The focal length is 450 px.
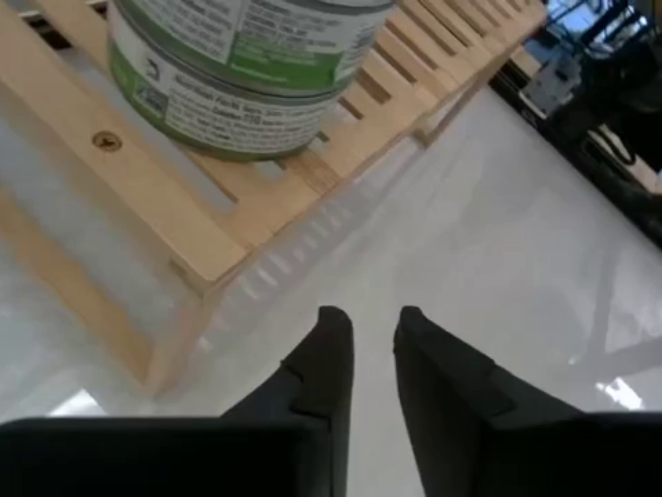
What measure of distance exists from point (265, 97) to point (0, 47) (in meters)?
0.092

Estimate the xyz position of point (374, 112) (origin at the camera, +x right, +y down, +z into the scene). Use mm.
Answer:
(21, -65, 214)

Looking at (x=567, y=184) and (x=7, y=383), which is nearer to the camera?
(x=7, y=383)

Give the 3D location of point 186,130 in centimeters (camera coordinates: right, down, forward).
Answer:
(-4.9, -4.0, 15.2)

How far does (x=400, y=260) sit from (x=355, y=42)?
27.7 centimetres

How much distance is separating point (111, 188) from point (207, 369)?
6.80 inches

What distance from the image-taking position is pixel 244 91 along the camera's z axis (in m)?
0.137

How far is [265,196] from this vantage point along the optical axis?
0.544 feet

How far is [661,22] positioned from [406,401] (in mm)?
649

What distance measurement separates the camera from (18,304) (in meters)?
0.258

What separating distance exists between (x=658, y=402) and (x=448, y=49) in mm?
423

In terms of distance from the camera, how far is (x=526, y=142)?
59.1cm

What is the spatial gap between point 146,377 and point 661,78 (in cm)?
60.0

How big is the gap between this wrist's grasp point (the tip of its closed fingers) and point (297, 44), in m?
0.082

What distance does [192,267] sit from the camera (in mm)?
139

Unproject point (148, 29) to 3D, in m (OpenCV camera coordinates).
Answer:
(-0.053, -0.063, 0.128)

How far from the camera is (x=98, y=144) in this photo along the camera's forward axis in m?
0.147

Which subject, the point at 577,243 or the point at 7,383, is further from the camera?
the point at 577,243

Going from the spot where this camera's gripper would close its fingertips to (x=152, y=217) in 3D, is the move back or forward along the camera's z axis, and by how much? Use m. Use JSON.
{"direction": "forward", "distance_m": 0.032}

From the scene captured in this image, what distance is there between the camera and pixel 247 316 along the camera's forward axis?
0.312 m

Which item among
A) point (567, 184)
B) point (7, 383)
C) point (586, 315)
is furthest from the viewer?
point (567, 184)

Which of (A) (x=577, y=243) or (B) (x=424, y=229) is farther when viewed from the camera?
(A) (x=577, y=243)

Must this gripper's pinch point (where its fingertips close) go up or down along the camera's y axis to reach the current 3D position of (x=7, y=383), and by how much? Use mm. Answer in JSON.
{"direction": "down", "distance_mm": 53}

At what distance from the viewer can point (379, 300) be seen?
1.202 feet

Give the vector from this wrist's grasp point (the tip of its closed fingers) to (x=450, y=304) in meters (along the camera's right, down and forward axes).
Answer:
(0.096, 0.029, 0.288)

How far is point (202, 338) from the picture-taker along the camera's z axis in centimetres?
29.2

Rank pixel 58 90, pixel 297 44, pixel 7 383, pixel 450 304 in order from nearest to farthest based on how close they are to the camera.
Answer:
pixel 297 44 < pixel 58 90 < pixel 7 383 < pixel 450 304
